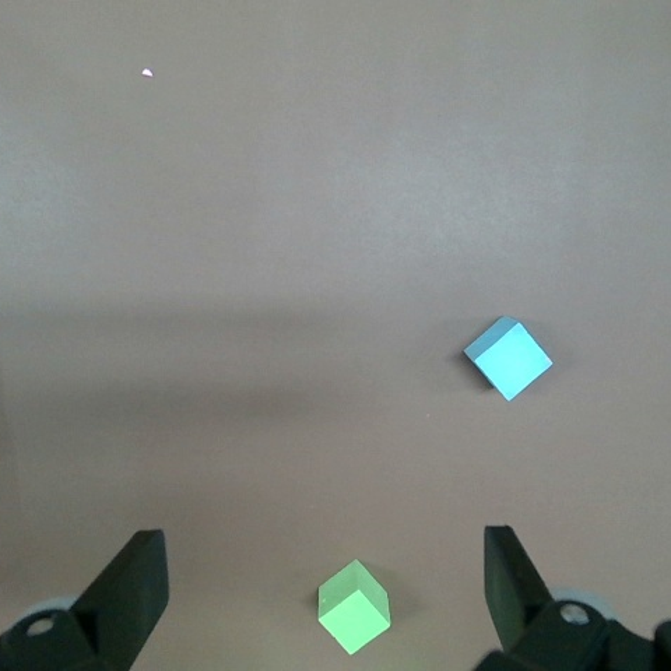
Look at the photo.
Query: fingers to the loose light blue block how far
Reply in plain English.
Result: Roughly 426 millimetres.
